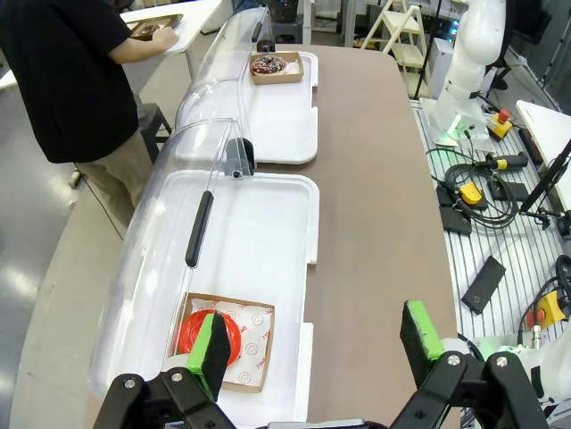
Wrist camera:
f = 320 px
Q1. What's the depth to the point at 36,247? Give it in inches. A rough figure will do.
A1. 60 in

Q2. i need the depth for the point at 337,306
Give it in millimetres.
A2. 498 mm

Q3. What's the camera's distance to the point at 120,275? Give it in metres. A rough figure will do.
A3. 0.43 m

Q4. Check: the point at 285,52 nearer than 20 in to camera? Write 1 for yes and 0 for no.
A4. 0

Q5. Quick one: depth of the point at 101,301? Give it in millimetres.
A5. 1381 mm

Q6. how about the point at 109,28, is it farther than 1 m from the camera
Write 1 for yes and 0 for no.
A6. 0

